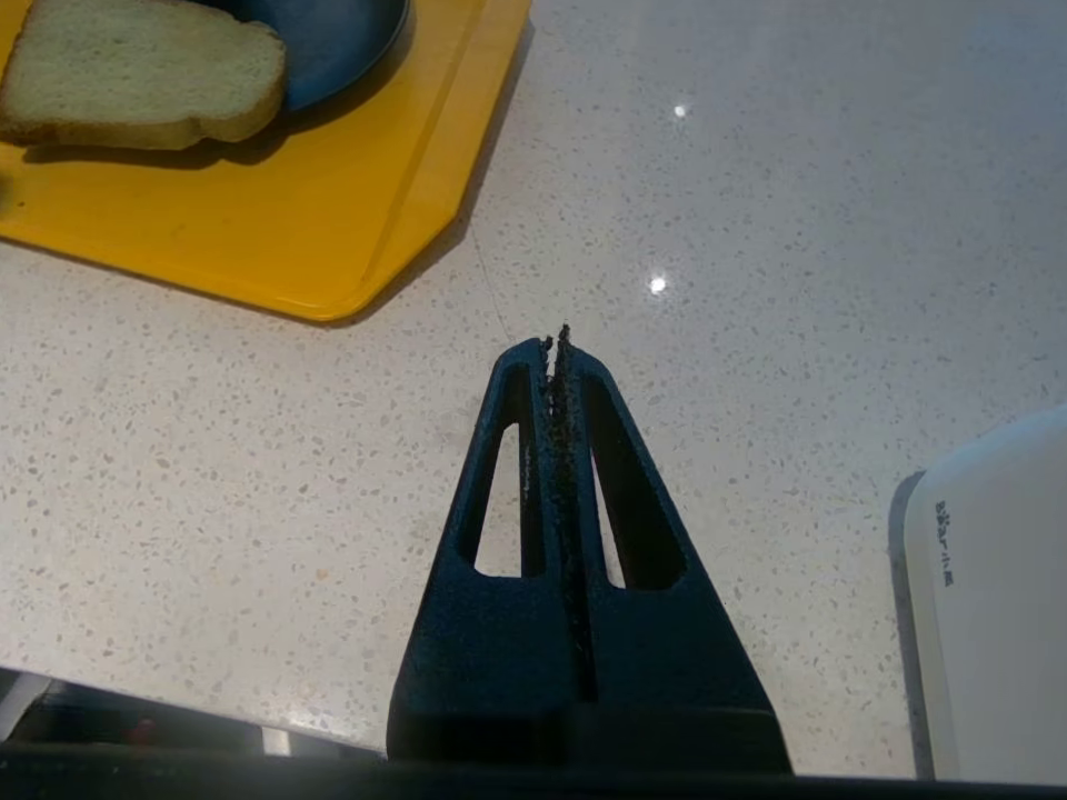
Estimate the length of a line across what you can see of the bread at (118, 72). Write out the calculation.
Real size ≈ 12.9 cm
Edges: (5, 69), (284, 78)
Apparent size = √((284 - 5)² + (78 - 69)²) = 279 px
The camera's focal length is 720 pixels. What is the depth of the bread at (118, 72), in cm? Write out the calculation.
Distance = focal length · real size / apparent size = 720 · 12.9 / 279 = 33.3 cm
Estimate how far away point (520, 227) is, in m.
0.362
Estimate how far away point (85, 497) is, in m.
0.295
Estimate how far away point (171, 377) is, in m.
0.317
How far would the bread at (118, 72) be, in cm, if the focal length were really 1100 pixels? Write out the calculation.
Distance = focal length · real size / apparent size = 1100 · 12.9 / 279 = 50.9 cm
